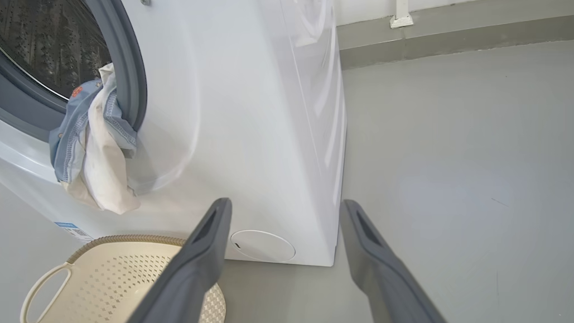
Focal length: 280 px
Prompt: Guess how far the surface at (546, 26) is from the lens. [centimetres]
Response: Approx. 74.4 cm

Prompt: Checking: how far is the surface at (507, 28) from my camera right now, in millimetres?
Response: Approx. 768 mm

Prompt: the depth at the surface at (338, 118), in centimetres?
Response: Approx. 55.2 cm

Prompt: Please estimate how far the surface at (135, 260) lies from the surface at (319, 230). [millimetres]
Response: Approx. 363 mm

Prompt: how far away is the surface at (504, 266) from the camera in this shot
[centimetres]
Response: Approx. 40.5 cm

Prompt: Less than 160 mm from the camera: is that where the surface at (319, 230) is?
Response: No

